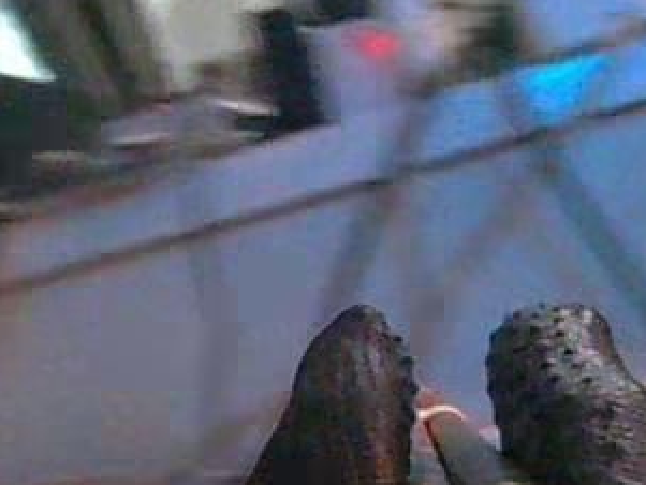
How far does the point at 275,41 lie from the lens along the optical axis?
56.4cm

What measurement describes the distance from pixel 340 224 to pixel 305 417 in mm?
418

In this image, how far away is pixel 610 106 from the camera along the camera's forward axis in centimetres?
45.3

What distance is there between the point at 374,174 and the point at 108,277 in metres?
0.176

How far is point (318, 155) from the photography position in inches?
19.24

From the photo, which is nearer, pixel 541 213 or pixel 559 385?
pixel 559 385

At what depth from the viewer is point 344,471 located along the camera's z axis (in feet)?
0.226

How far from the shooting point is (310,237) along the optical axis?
1.638 ft

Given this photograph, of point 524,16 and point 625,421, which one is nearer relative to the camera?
point 625,421

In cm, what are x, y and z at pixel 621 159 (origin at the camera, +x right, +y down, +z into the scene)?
(16.2, -4.5, 46.1)

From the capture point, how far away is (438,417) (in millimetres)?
103

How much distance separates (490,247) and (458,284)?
0.028 m

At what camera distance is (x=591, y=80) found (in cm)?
44.8

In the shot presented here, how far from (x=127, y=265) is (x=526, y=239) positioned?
0.778ft

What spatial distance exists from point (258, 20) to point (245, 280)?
6.91 inches

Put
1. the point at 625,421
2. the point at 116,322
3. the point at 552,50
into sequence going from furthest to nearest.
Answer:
the point at 116,322, the point at 552,50, the point at 625,421

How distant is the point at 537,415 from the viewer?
7.7 centimetres

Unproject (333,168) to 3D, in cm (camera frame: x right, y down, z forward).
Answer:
(0.7, -4.1, 48.7)

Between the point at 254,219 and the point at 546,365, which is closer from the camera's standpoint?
the point at 546,365

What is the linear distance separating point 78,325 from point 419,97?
0.819 ft

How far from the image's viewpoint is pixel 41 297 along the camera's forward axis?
54.5cm

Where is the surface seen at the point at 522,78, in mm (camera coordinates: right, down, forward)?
(106, -87, 457)

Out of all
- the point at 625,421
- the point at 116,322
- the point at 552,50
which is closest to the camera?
the point at 625,421
